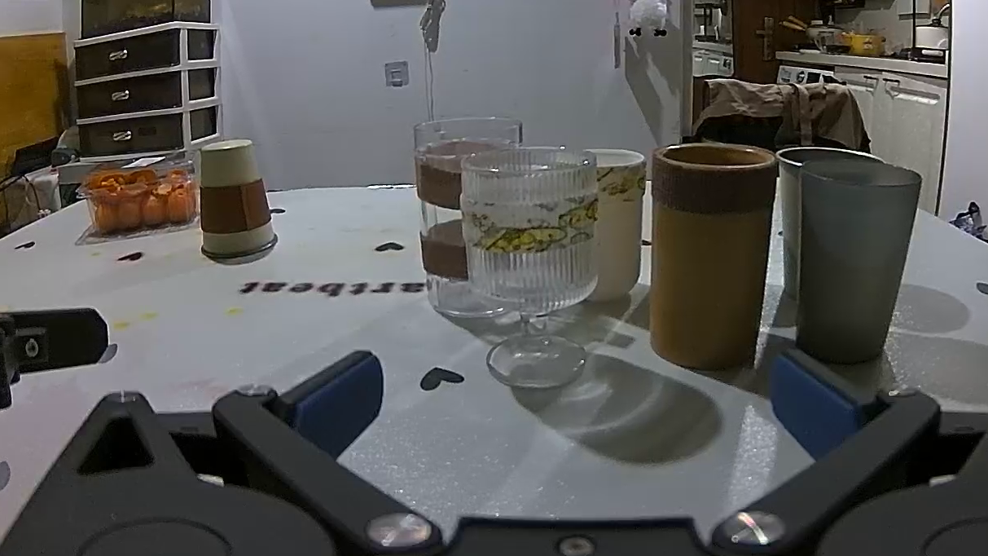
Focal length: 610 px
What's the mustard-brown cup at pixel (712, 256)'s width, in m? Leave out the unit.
0.066
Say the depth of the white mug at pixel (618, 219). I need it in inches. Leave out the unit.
16.2
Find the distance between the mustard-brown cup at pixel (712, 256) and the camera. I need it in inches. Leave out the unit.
12.6
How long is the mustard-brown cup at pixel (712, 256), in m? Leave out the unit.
0.137
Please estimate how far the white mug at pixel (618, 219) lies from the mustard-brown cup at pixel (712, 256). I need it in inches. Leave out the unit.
4.0
